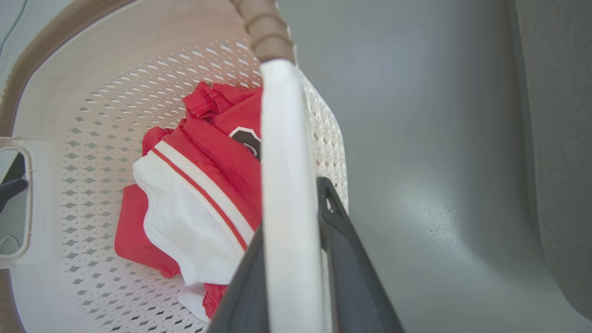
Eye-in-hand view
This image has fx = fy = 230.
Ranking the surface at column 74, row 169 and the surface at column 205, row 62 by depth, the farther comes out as the surface at column 74, row 169.
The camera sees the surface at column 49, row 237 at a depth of 19.5 centimetres.
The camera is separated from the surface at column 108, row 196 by 23.3 centimetres.
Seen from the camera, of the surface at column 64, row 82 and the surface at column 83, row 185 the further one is the surface at column 83, row 185.
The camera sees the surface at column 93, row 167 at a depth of 22.6 centimetres.
